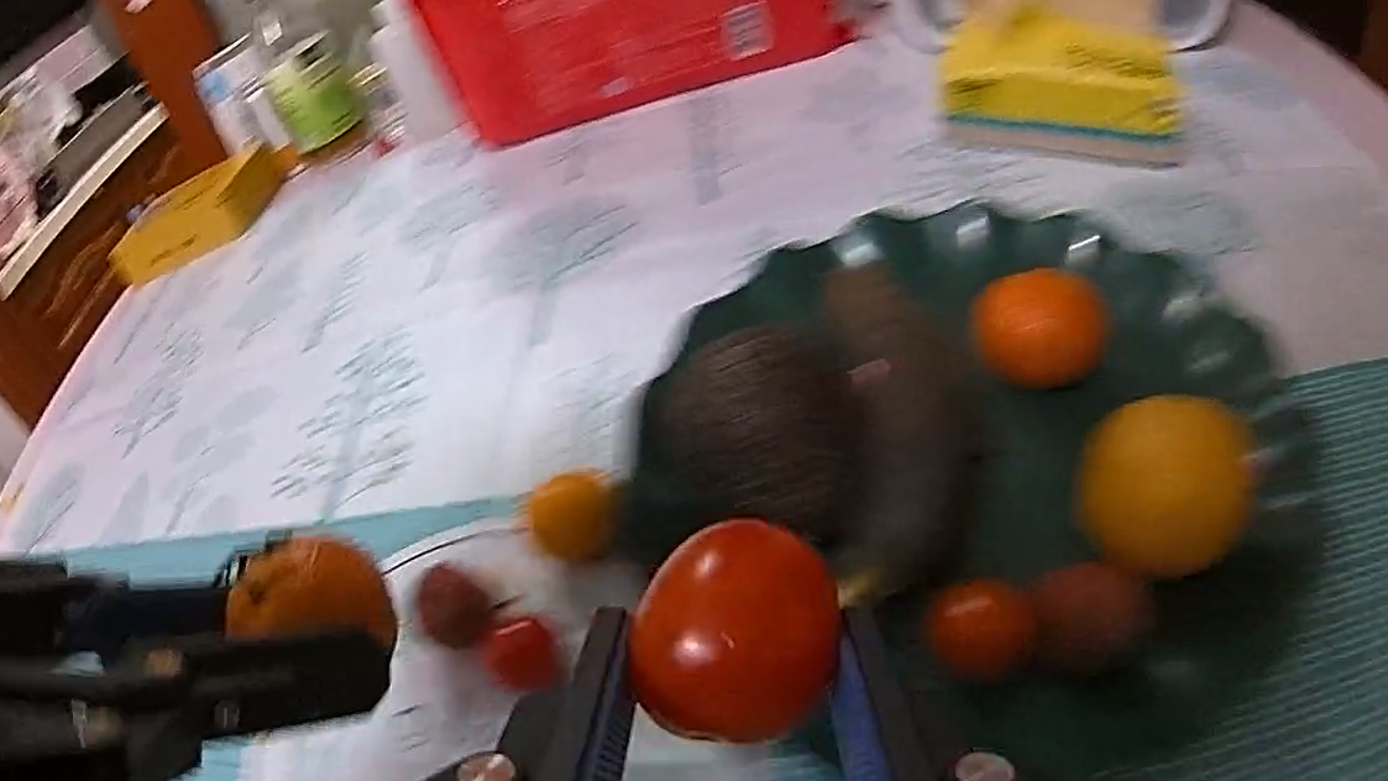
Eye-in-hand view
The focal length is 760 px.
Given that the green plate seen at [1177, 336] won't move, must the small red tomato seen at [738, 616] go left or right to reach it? Right.
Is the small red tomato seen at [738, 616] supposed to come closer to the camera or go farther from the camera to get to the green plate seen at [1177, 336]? Farther.
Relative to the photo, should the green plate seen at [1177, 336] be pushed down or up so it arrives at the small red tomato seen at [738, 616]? Down.
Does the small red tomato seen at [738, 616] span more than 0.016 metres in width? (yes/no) Yes.
